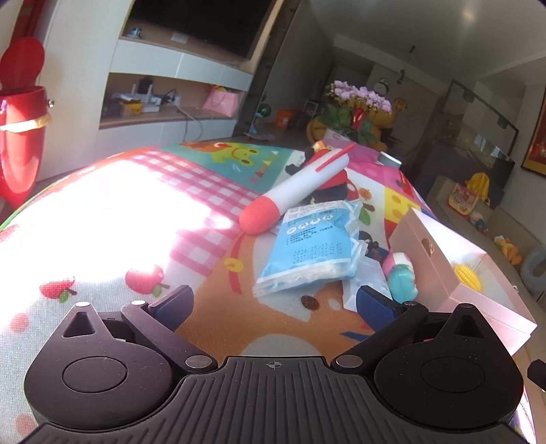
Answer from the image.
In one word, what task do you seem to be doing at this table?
Tidying
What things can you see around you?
I can see a table with a patterned cloth, a blue-and-white package, a long orange-and-white object, an open box with something yellow in it, some flowers and a red container.
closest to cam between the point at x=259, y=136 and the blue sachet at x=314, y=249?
The blue sachet at x=314, y=249
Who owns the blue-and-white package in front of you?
I can't tell who owns it from a photo.
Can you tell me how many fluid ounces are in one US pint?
16 US fluid ounces
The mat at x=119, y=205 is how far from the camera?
0.7ft
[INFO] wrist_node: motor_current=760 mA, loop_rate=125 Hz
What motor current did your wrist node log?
The logged motor current was 760 mA.
